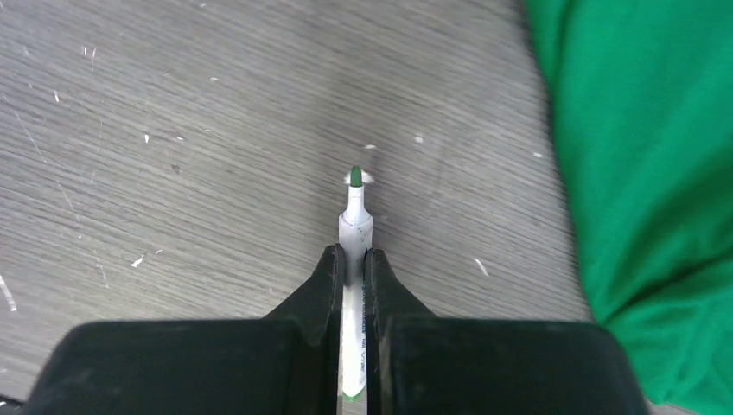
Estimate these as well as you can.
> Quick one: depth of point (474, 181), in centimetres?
14.4 centimetres
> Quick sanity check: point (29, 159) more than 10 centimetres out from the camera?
yes
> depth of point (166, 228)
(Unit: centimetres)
15.7 centimetres
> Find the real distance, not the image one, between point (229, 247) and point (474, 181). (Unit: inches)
4.1 inches
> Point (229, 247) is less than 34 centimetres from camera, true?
yes
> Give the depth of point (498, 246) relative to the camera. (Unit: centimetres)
15.4 centimetres
